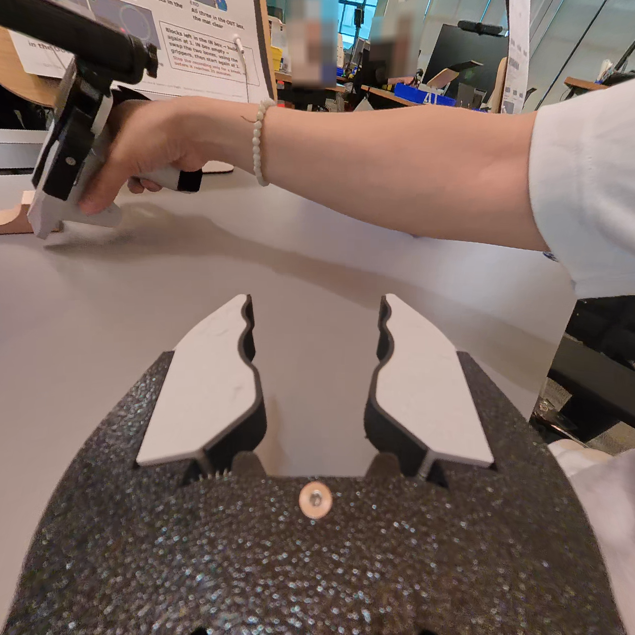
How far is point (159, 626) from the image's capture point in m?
0.04

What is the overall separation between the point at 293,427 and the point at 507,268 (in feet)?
1.48

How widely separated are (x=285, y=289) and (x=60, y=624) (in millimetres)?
261

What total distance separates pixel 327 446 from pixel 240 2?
22.52 inches

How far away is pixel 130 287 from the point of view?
0.796 feet

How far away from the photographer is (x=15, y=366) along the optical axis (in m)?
0.17

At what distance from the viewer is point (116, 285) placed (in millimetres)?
240

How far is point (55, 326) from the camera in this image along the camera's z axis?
20.0cm

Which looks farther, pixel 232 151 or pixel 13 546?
pixel 232 151

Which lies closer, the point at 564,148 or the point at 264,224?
the point at 564,148

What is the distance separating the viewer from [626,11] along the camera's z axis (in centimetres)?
411.0

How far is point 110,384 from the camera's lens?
0.586ft

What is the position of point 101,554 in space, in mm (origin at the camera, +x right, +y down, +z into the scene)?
(-36, 40, 45)

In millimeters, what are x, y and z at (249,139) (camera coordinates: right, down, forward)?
(-58, -153, 229)

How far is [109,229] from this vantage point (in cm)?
29.5

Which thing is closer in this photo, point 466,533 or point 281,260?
point 466,533

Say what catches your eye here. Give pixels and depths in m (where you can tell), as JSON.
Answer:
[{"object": "tan wooden block", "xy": [14, 215], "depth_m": 0.252}, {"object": "printed instruction sheet", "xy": [207, 44], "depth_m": 0.357}, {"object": "bare grey table", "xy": [309, 247], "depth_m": 0.359}, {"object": "pale bead bracelet", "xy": [256, 140]}]

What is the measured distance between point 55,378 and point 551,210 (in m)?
0.36
